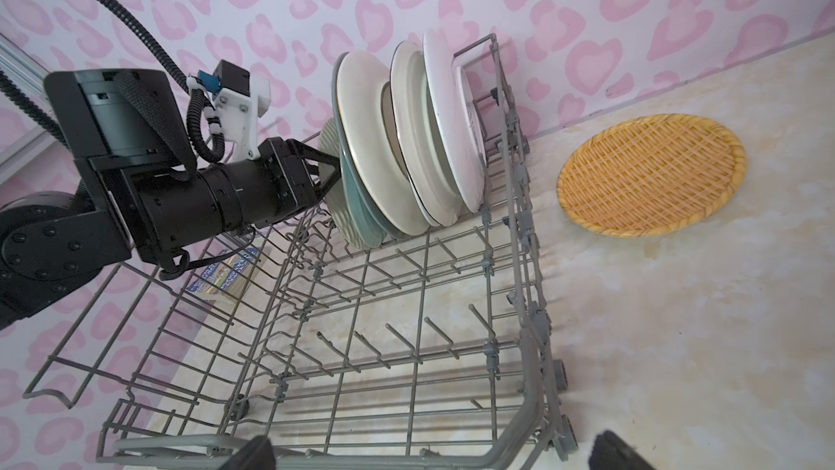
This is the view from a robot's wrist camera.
Would you need to slide right to line up with the dish rack near (378, 357)?
=> Nope.
lateral/vertical alignment correction for the orange woven-look plate near (650, 177)
I need it in cm. No need to be exact.
=> Shift it 26 centimeters right and 1 centimeter up.
Straight-line distance, gripper fingertips to the white plate near (440, 62)? I need it in cm. No need to be exact.
=> About 33 centimeters from the white plate near (440, 62).
Is the gripper going to be short of the dish rack near (378, 357) even after moving 10 centimeters in the direction it points?
=> Yep.
